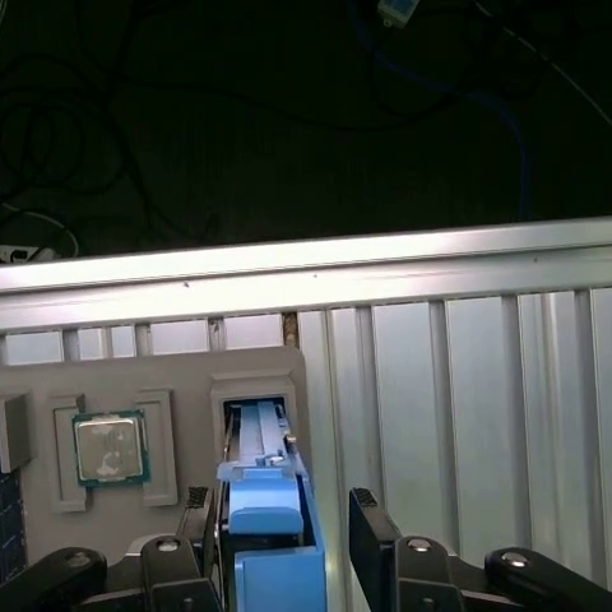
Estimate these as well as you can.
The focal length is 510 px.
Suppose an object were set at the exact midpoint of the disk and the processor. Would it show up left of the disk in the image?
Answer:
yes
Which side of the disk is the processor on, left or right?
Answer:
left
